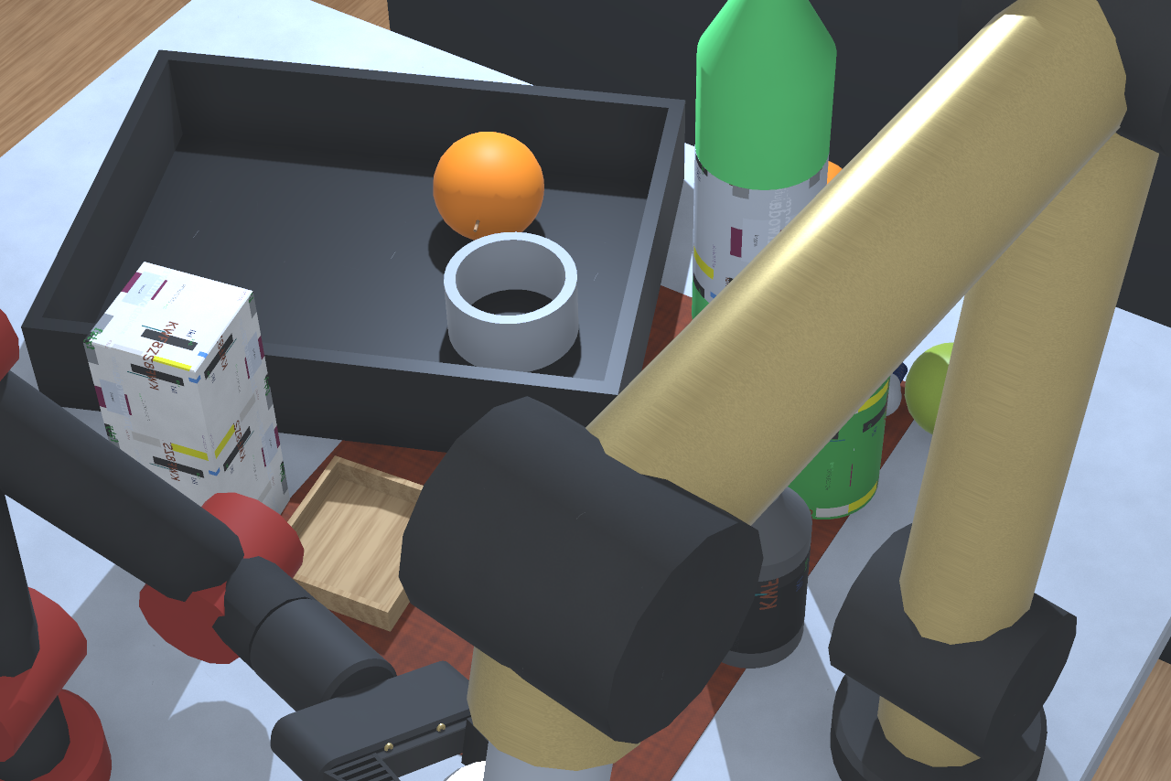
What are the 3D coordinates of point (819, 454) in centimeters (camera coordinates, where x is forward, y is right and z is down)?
(139.0, 14.6, 4.0)

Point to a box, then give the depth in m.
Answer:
(189, 386), 1.290 m

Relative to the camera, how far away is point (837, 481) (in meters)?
1.408

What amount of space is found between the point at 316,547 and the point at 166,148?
0.409 meters

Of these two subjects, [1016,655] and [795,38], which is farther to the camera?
[795,38]

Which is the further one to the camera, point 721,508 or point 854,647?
point 854,647

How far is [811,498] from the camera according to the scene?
1421mm

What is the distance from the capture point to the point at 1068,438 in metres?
1.110

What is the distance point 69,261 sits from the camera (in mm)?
1517

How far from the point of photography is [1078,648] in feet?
4.487

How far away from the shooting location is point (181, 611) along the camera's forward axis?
4.175 ft

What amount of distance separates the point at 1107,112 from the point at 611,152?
2.447 ft

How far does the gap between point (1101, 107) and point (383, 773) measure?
0.494 m

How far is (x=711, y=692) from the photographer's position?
1.349m

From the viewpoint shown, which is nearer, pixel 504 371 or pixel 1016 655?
pixel 1016 655

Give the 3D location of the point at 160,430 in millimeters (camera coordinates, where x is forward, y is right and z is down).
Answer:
(1332, -254, 24)

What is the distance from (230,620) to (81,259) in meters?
0.391

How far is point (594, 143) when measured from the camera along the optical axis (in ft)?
5.422
